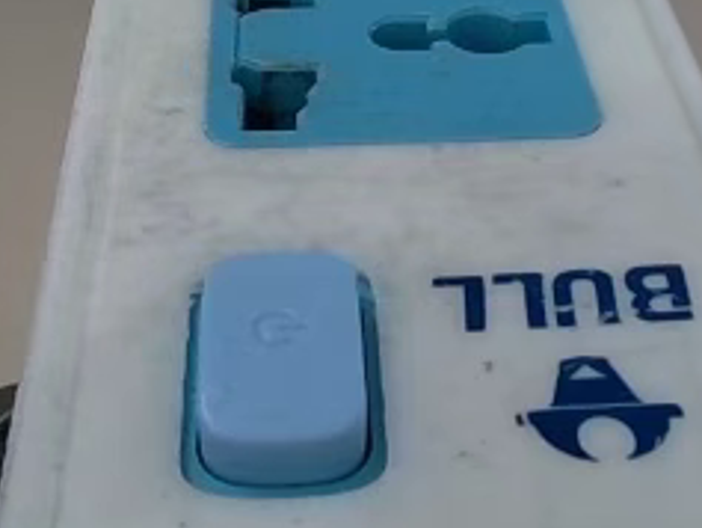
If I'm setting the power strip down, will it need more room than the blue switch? yes
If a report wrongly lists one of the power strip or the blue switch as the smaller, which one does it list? the power strip
